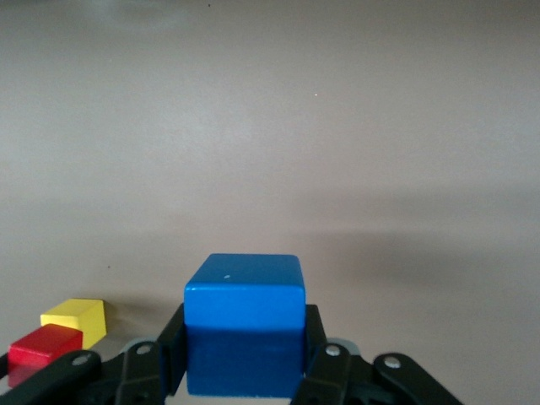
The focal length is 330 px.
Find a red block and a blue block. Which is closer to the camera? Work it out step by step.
Red block: at (44, 348), depth ≈ 33.8 cm
Blue block: at (245, 332), depth ≈ 13.1 cm
Depths: 13.1 < 33.8
Closer to the camera: blue block
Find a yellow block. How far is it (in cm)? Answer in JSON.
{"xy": [75, 319], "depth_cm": 38.1}
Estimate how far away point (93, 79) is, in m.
0.388
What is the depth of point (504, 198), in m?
0.340
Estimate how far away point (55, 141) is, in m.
0.406
